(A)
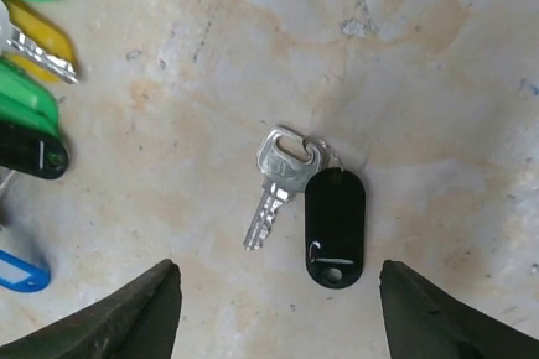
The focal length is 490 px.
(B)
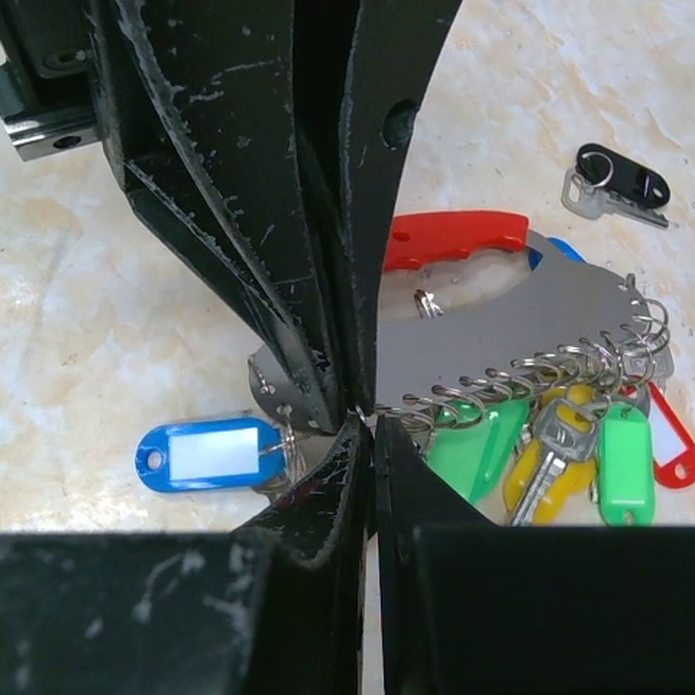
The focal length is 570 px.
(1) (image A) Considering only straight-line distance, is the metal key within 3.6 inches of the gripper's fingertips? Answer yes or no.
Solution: Yes.
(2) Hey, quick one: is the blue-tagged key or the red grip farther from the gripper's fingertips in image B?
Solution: The red grip.
